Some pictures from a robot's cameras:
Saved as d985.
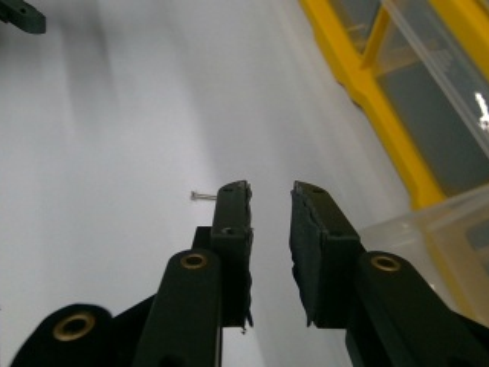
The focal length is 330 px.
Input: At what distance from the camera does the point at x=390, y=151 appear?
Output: ~24 cm
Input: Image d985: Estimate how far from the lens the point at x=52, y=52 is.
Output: ~31 cm
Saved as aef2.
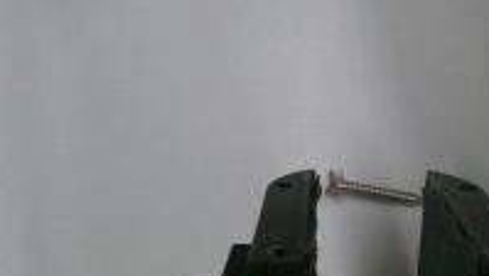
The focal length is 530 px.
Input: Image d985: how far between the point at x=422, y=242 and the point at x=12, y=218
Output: ~30 cm
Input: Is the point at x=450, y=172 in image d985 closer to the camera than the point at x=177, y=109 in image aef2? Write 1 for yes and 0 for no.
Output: 0
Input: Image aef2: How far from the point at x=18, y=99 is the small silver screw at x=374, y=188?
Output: ~11 cm
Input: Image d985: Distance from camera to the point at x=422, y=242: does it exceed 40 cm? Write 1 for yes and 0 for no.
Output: 0
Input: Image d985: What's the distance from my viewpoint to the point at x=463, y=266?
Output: ~20 cm
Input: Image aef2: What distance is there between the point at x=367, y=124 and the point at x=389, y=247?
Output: ~3 cm
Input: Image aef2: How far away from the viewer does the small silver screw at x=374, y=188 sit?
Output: ~13 cm
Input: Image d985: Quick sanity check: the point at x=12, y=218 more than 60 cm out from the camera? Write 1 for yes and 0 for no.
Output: 0
